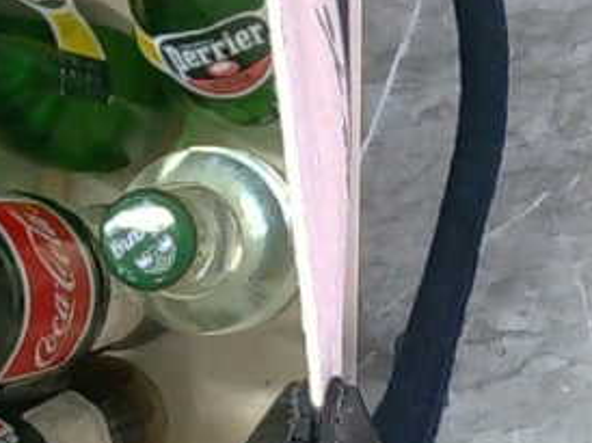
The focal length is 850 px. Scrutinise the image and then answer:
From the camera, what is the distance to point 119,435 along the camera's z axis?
1.034 feet

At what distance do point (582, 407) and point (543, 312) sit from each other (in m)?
0.047

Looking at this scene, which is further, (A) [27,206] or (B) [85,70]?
(B) [85,70]

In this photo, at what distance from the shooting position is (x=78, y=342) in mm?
272

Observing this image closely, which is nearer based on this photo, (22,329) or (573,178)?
(22,329)

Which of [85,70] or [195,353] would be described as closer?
[85,70]

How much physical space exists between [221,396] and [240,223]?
0.118 metres

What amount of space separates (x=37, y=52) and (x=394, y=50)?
0.554ft

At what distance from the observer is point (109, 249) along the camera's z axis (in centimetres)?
23.0

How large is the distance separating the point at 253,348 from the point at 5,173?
4.75 inches

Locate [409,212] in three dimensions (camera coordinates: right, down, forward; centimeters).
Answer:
(5.2, -0.3, 38.4)

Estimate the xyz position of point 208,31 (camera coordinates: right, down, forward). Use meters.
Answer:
(-0.026, -0.056, 0.260)

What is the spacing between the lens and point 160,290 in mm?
229

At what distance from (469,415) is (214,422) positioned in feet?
0.382

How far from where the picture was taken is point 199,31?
25.9 cm

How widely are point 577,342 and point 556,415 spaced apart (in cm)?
3.5

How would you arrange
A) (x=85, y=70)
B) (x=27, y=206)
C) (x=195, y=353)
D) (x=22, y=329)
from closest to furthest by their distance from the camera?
(x=22, y=329)
(x=27, y=206)
(x=85, y=70)
(x=195, y=353)

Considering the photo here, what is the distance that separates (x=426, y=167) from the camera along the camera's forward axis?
38.3cm

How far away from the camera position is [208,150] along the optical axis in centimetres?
27.3

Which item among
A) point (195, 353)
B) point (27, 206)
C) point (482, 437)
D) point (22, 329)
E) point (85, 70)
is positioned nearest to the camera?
point (22, 329)

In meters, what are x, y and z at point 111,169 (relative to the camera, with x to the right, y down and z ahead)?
(-0.074, -0.020, 0.353)

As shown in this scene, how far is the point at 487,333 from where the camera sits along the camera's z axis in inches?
14.83

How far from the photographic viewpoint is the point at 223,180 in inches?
10.23
